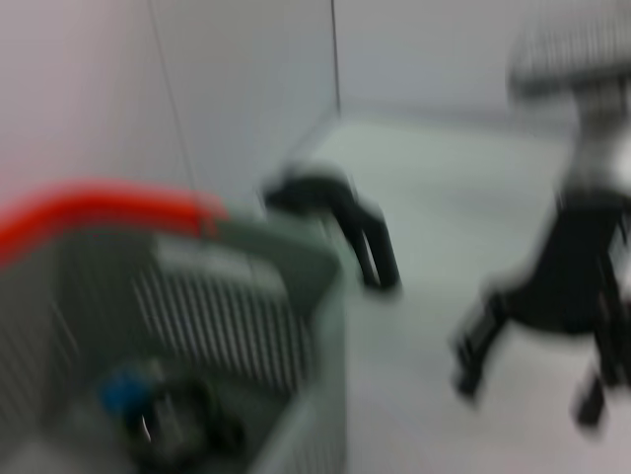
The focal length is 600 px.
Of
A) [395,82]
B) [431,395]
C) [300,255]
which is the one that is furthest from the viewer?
[395,82]

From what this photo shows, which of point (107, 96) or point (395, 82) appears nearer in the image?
point (107, 96)

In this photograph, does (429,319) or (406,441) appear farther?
(429,319)

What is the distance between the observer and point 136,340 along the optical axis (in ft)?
1.707

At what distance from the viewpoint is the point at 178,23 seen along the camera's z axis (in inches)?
22.18

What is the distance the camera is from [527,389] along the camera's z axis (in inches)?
17.93

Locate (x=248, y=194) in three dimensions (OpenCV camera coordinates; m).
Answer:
(-0.074, -0.058, 0.740)

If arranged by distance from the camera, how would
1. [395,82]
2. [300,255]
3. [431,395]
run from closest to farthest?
[300,255] < [431,395] < [395,82]

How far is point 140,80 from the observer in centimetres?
53.2

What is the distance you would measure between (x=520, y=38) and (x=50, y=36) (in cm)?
59.2

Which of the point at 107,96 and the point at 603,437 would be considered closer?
the point at 603,437

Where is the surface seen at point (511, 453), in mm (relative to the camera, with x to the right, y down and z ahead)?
(139, 146, 417)

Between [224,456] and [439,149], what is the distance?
454 mm

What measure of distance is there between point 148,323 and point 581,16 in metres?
0.631

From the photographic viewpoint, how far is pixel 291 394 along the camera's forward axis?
47.2 centimetres

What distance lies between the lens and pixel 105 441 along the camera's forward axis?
1.492 ft

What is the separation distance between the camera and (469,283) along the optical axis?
0.548m

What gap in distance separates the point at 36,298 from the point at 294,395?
20.7cm

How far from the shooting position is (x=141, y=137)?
1.798ft

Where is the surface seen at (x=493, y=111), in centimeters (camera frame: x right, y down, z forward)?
(24.1, -17.0, 79.2)

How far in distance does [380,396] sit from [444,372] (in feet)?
0.181

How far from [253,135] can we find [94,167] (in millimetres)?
261

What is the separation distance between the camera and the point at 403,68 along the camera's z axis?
87.4 cm
